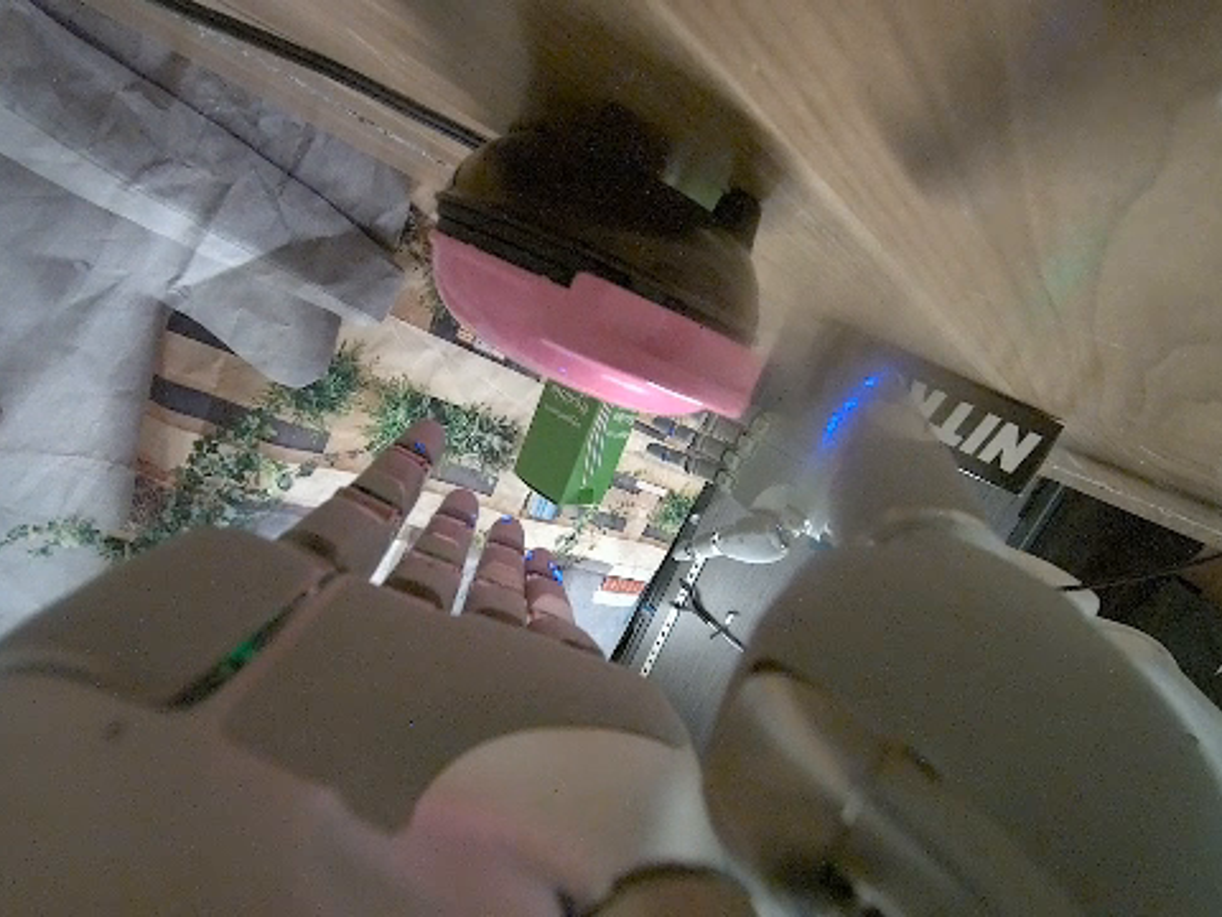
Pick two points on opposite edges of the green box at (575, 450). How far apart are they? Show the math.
True size ≈ 8.5 cm
Opposite edges: (527, 432), (615, 465)
Size in the image = √((615 − 527)² + (465 − 432)²) = 94 px
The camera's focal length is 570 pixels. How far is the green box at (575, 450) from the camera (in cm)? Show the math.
Distance = focal length × true size / size in the image = 570 × 8.5 / 94 = 51.5 cm
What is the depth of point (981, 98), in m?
0.087
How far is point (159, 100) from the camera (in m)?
0.533
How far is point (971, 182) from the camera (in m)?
0.112
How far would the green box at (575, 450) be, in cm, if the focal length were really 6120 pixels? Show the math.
Distance = focal length × true size / size in the image = 6120 × 8.5 / 94 = 553.4 cm
